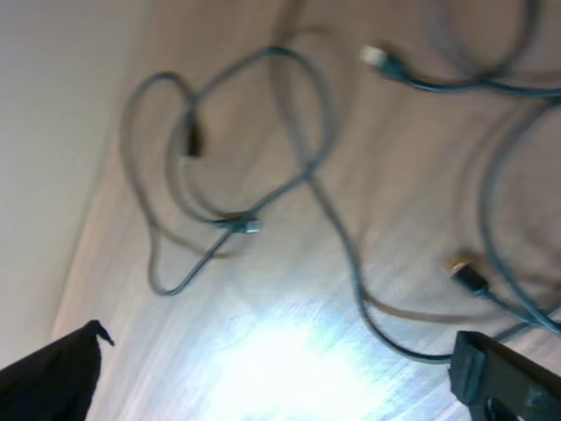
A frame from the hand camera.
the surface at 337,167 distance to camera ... 322 mm.
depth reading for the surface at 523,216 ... 243 mm.
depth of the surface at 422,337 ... 287 mm.
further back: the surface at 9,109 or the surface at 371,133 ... The surface at 9,109.
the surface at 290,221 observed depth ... 354 mm.
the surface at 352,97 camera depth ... 309 mm.
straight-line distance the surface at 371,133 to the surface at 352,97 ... 35 mm.
